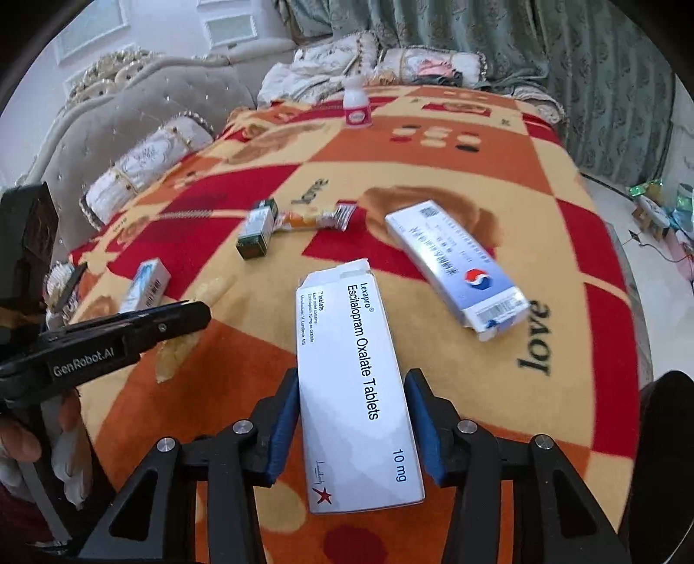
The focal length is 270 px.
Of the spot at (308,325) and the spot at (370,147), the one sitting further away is the spot at (370,147).
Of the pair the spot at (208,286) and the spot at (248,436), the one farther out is the spot at (208,286).
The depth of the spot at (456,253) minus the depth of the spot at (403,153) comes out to -14 cm.
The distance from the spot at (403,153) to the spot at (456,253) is 22 cm.
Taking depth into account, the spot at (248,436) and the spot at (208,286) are 13 cm apart.
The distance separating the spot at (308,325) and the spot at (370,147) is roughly 33 cm.
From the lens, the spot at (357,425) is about 9 cm away.
